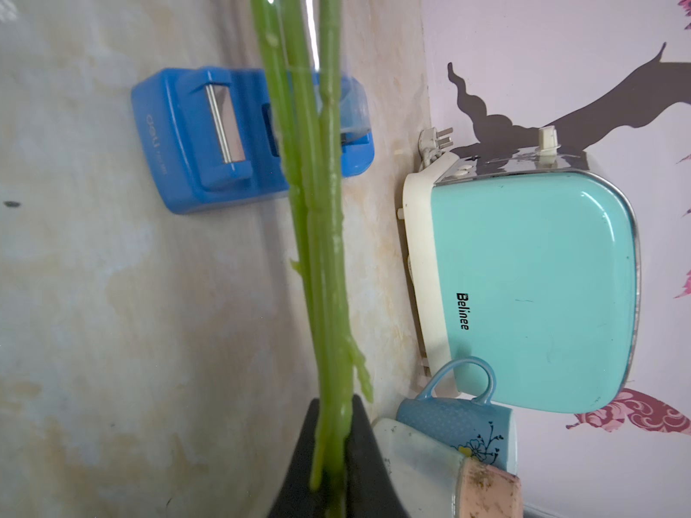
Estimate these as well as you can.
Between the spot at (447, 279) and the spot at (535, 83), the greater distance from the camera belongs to the spot at (535, 83).
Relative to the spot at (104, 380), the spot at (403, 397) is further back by 22 centimetres.
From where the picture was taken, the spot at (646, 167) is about 37 centimetres away.
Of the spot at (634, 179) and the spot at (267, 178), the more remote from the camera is the spot at (634, 179).
